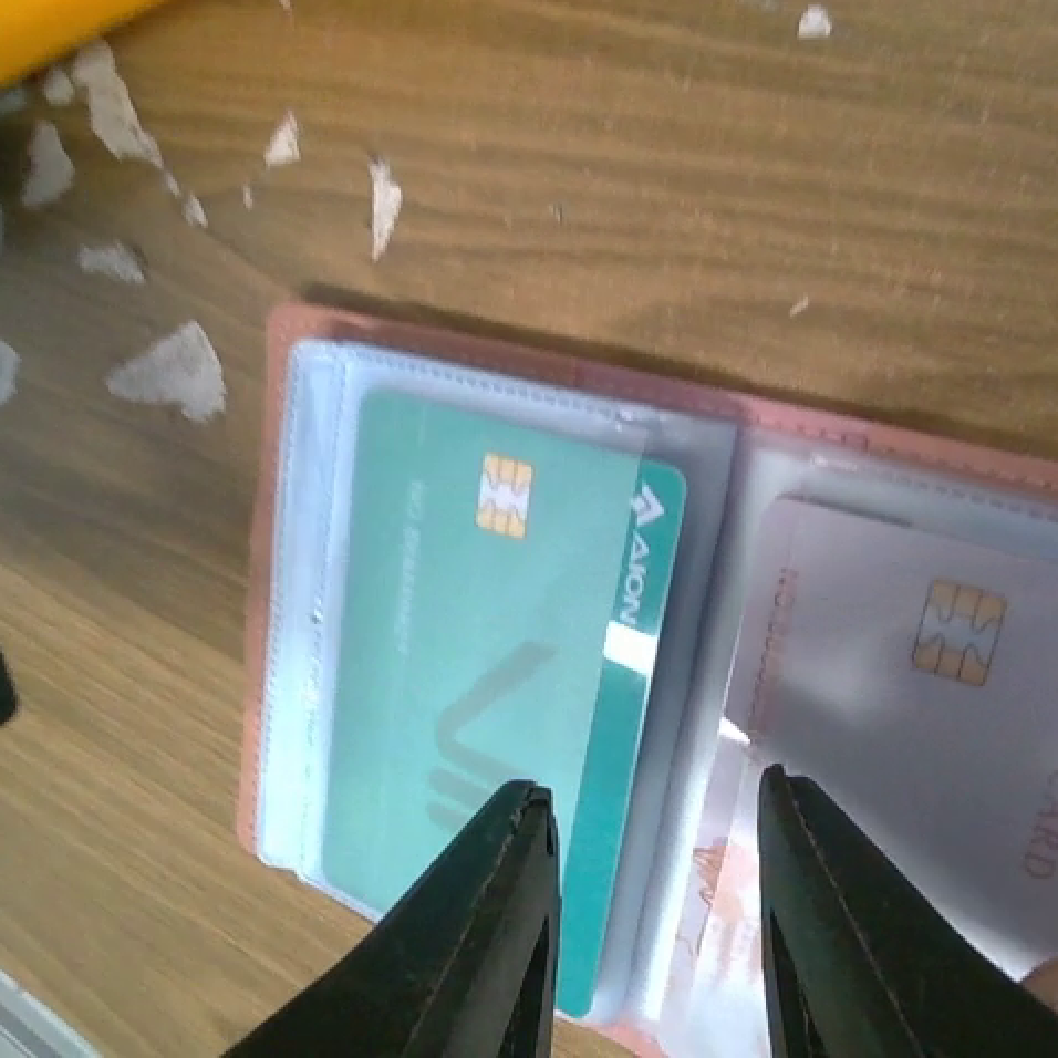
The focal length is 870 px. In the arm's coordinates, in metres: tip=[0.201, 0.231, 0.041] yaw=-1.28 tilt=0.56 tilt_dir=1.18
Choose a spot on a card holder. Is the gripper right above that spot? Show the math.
Card holder: pixel (1017, 592)
Where the gripper would land: (736, 753)
Gap right in the picture ≈ 0.034 m
Gap up in the picture ≈ 0.024 m
Picture right, in the arm's axes = (cos(yaw), sin(yaw)) = (cos(-1.28), sin(-1.28)) = (0.287, -0.958)
Picture up, in the arm's axes = (-sin(yaw), cos(yaw)) = (0.958, 0.287)
Move = gap right × picture right + gap up × picture up = 0.034 × (0.287, -0.958) + 0.024 × (0.958, 0.287) = (0.033, -0.026) m
Target = tip + move = (0.201, 0.231) + (0.033, -0.026) = (0.234, 0.205) m
Distance to move = √(0.033² + (-0.026)²) = 0.042 m
Lined up (within 0.02 m)? 0.042 ≥ 0.02, so no
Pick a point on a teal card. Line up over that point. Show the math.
Teal card: pixel (510, 565)
Where the gripper would land: (736, 753)
Gap right in the picture ≈ -0.031 m
Gap up in the picture ≈ 0.025 m
Picture right, in the arm's axes = (cos(yaw), sin(yaw)) = (cos(-1.28), sin(-1.28)) = (0.287, -0.958)
Picture up, in the arm's axes = (-sin(yaw), cos(yaw)) = (0.958, 0.287)
Move = gap right × picture right + gap up × picture up = -0.031 × (0.287, -0.958) + 0.025 × (0.958, 0.287) = (0.015, 0.037) m
Target = tip + move = (0.201, 0.231) + (0.015, 0.037) = (0.216, 0.268) m
Distance to move = √(0.015² + 0.037²) = 0.040 m
Lined up before moving (within 0.02 m)? 0.040 ≥ 0.02, so no
